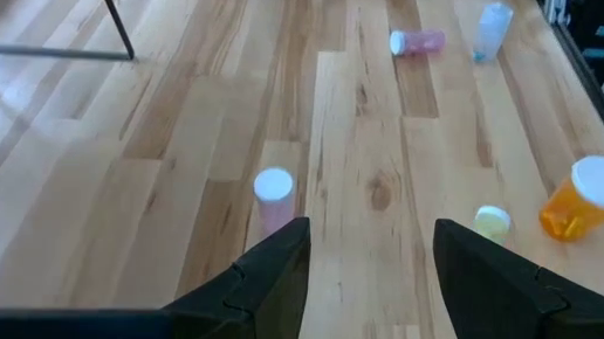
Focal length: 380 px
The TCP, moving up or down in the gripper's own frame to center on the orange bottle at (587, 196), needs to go 0.05 m down.
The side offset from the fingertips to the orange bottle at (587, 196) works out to 0.16 m to the right.
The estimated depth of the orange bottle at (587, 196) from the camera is 0.27 m.
